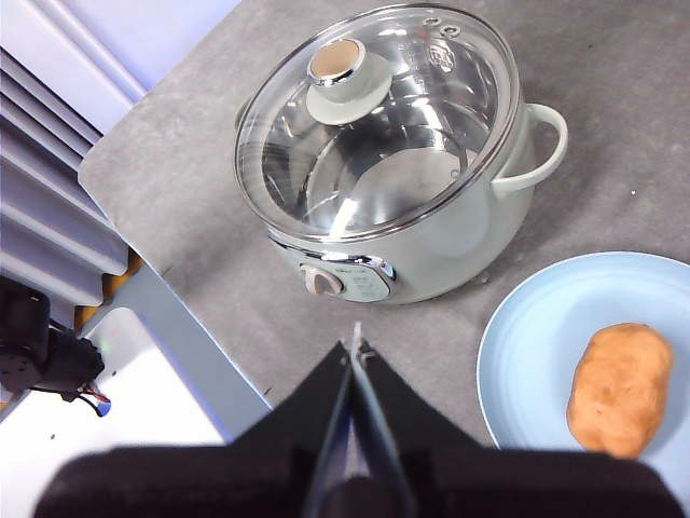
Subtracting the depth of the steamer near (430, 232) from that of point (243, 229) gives 8.6 inches.
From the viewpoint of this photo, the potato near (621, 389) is 12.2 inches away.
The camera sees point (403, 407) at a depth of 3.6 inches.
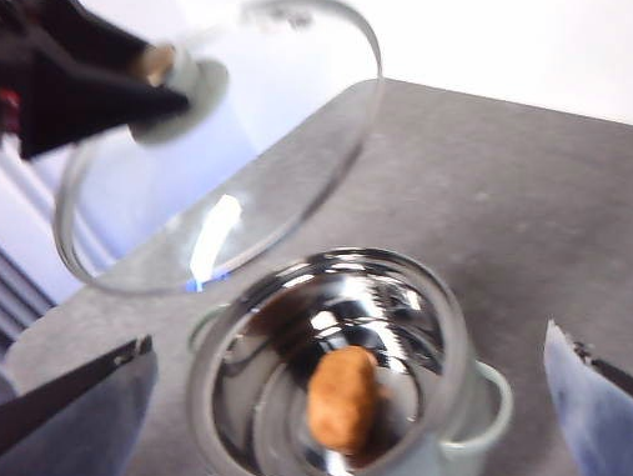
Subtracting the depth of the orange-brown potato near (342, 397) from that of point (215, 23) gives -3.1 inches.
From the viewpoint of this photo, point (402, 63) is 39.0 inches away.
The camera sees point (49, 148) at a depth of 12.3 inches.
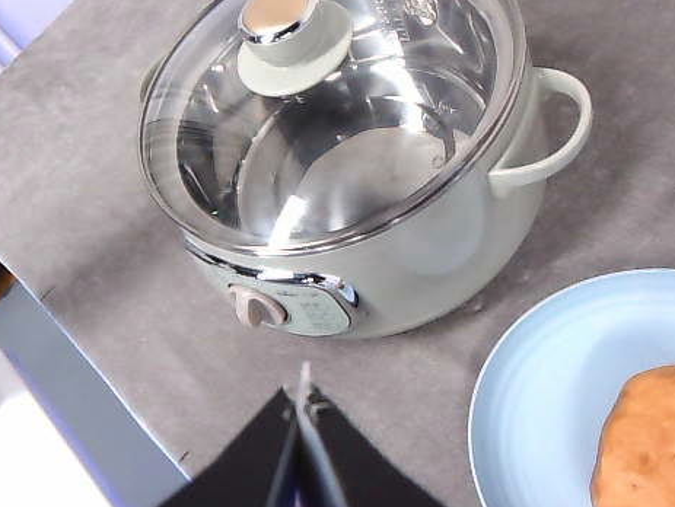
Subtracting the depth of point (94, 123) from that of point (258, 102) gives -7.1 inches.
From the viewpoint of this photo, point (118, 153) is 24.6 inches away.
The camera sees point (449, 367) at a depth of 16.7 inches.
